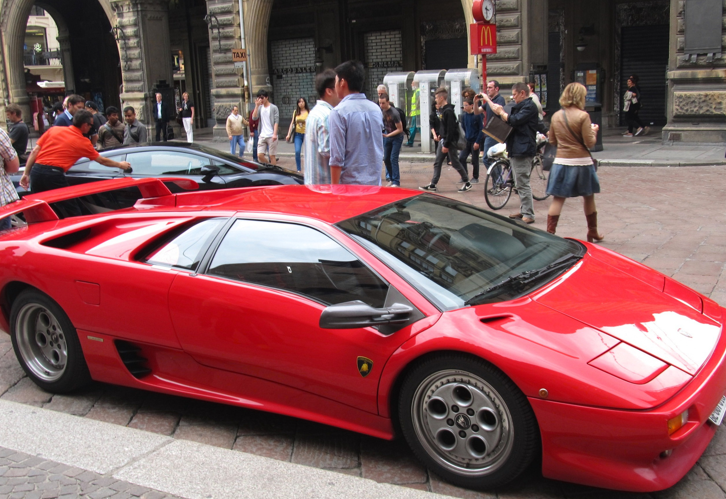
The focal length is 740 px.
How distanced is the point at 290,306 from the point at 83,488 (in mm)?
1176

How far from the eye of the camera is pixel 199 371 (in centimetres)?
379

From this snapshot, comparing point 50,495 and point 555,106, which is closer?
point 50,495

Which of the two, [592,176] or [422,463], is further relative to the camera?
[592,176]

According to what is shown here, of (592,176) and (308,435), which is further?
(592,176)

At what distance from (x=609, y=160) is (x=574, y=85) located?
736 centimetres

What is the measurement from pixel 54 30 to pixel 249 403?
62691 millimetres

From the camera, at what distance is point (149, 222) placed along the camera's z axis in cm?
418

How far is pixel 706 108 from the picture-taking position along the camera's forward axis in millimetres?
14995

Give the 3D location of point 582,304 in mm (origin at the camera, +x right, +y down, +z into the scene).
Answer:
(987, 248, 3302)

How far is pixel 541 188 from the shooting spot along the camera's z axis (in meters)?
11.4

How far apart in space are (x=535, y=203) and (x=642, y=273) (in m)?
6.63

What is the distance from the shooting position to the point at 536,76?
683 inches

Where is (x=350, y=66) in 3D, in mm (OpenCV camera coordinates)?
(-92, -1402, 5634)

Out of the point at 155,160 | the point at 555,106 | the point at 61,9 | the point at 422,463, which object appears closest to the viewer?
the point at 422,463

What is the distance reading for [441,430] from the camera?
3.13 m

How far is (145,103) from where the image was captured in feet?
78.0

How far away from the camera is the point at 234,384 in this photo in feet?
12.1

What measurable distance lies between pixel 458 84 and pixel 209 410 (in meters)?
13.3

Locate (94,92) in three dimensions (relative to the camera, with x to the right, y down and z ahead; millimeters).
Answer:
(-12365, -7247, 33967)

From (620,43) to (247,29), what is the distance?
10.5 m

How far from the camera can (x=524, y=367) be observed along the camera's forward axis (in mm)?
2897

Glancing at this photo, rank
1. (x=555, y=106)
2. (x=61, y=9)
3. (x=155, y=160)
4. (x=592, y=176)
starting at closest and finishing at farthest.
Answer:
(x=592, y=176) → (x=155, y=160) → (x=555, y=106) → (x=61, y=9)
